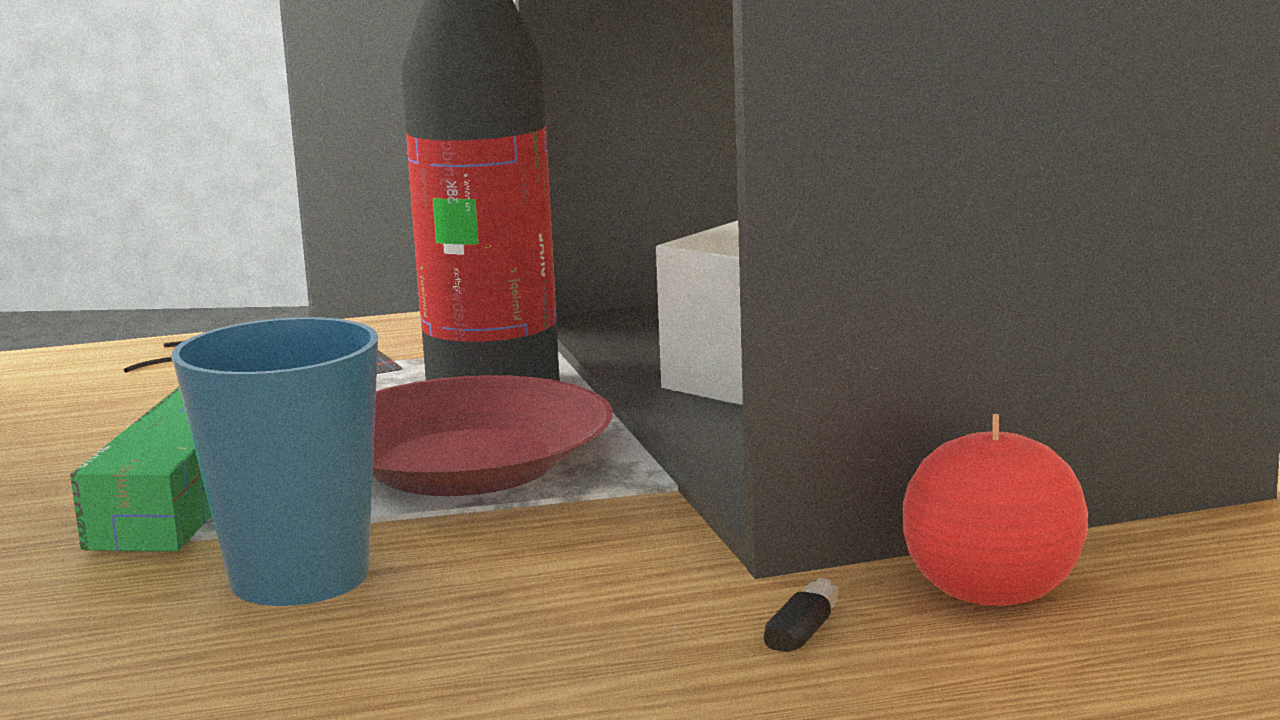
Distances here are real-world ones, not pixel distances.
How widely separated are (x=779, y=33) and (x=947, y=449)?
0.177 m

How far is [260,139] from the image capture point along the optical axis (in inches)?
168.55

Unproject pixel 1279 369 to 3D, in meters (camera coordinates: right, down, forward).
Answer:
(0.286, 0.004, 0.796)

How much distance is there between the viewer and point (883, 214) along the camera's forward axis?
28.46 inches

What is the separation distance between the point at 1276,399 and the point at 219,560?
0.480 metres

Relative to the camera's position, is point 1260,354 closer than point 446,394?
Yes

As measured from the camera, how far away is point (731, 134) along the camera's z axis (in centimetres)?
113.7

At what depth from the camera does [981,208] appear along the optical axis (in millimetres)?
734

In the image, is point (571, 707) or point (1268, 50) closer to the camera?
point (571, 707)

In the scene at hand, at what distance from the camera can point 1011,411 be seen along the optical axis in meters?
0.764

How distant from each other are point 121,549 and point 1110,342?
0.448 metres

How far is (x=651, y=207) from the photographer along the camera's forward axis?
1.135 metres

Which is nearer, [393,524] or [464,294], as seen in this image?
[393,524]

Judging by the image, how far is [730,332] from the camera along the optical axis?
3.068ft

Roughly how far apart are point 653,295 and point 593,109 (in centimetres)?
12.8

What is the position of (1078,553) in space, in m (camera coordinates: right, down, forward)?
(0.173, 0.076, 0.701)

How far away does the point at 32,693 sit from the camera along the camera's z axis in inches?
26.62
